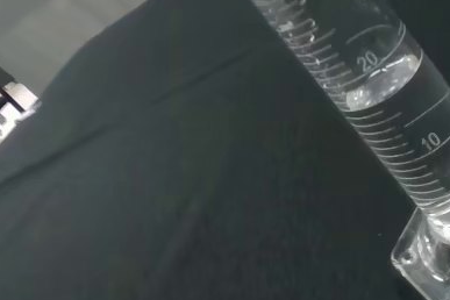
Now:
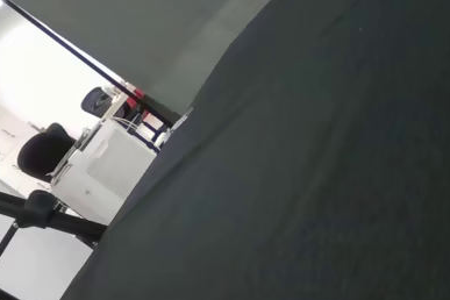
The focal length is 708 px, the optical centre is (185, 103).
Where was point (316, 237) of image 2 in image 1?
[174, 299]
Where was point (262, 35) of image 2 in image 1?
[121, 50]
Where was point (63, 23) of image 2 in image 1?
out of view
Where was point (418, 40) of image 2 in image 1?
[270, 134]
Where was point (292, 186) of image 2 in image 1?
[152, 239]
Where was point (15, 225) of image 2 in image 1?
out of view
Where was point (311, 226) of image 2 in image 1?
[169, 286]
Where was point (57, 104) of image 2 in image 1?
out of view
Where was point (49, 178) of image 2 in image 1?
out of view
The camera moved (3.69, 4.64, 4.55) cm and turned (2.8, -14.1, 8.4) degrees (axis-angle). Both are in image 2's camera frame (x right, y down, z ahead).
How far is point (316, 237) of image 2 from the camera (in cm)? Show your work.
In image 1: (174, 299)
Lens distortion: small
Without the rotation = (174, 299) rotated by (-2.8, 14.1, -8.4) degrees = (385, 330)
Disparity in y = 330 - 237 = 93 px
Pixels from centre = 330 - 103 = 227 px
Depth = (focal length * move down - pixels from centre * move ahead) / disparity = (708 * 4.64 - 227 * 4.55) / 93 = (3285.12 - 1032.85) / 93 = 2252.27 / 93 = 24.2 cm
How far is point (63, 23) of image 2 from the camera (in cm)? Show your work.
In image 1: out of view, so can't triangulate
Estimated depth ~ 255.1 cm
